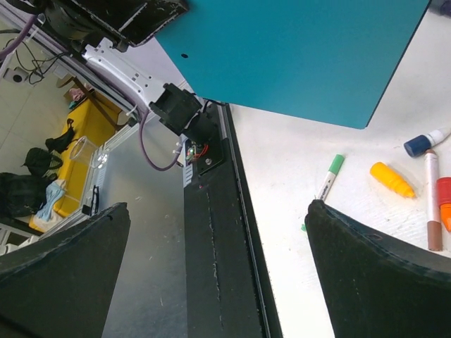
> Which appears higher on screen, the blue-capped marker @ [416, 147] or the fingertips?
the blue-capped marker @ [416, 147]
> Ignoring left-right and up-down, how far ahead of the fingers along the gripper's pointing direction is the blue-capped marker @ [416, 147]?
roughly 17.6 cm
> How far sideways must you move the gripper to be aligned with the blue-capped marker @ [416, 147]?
24.0 cm right
